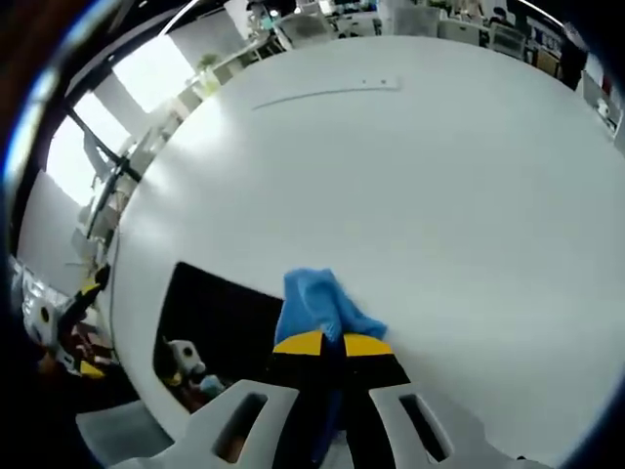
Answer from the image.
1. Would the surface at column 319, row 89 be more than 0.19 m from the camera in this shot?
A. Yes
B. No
A
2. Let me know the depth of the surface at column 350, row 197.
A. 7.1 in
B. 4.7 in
A
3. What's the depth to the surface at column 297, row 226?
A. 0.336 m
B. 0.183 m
B
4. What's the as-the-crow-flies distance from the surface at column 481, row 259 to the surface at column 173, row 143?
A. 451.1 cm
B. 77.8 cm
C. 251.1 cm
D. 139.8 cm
B
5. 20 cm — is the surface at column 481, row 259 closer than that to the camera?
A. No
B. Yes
B
